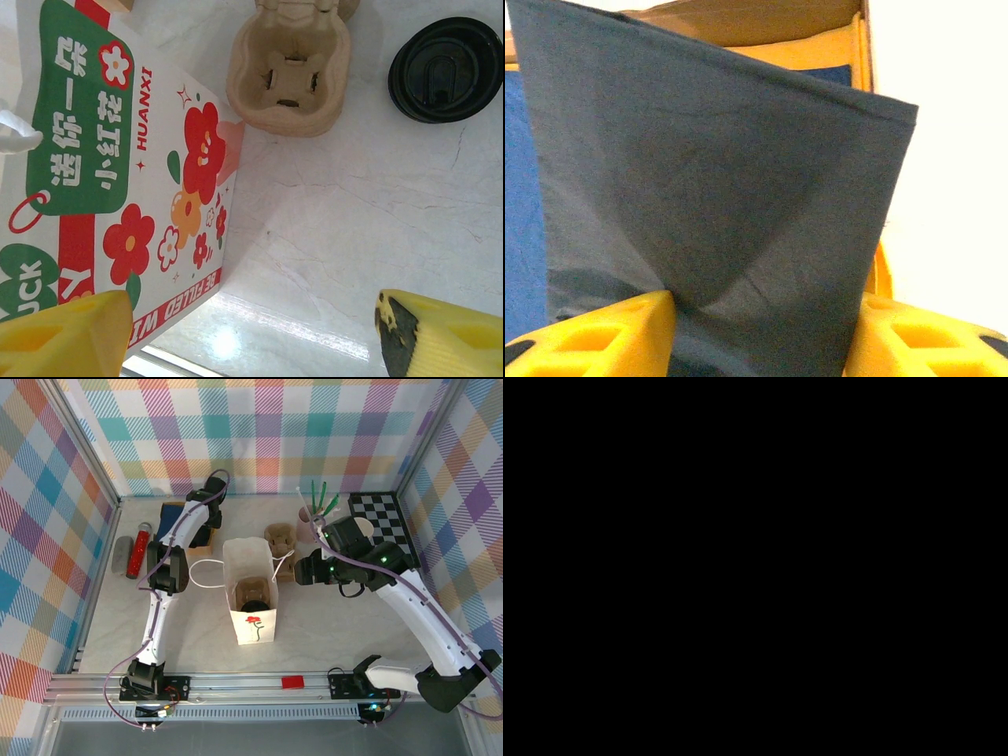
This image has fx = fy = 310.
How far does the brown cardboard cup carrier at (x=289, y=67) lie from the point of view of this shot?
31.2 cm

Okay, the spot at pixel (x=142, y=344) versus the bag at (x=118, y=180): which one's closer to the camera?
the bag at (x=118, y=180)

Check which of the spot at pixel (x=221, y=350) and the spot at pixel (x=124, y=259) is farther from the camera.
the spot at pixel (x=221, y=350)

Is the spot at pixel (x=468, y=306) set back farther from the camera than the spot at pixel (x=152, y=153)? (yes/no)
yes

